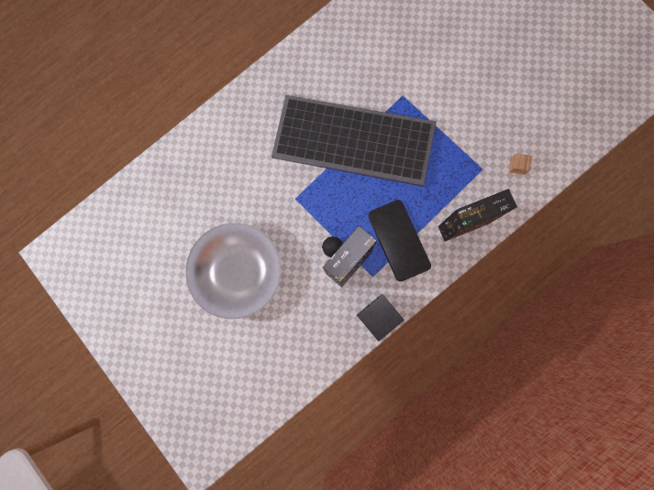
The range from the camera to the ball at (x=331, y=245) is 35.5 inches.
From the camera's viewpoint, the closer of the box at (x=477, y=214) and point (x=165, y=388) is the box at (x=477, y=214).
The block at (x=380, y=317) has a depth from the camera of 34.1 inches.
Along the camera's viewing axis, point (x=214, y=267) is 37.2 inches out.
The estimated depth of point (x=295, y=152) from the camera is 37.6 inches.
